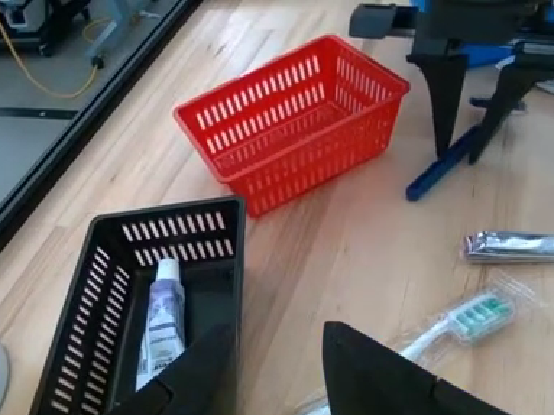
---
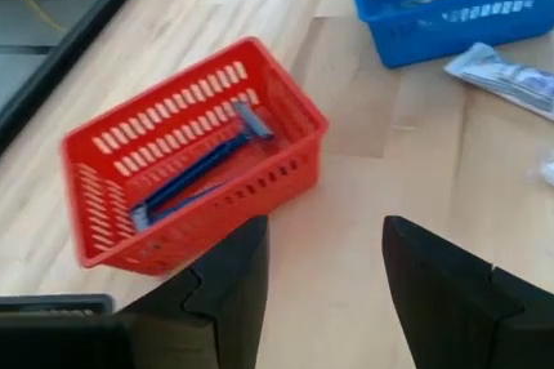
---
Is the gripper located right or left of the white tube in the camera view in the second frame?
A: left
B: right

A

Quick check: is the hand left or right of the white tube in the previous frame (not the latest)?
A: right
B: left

A

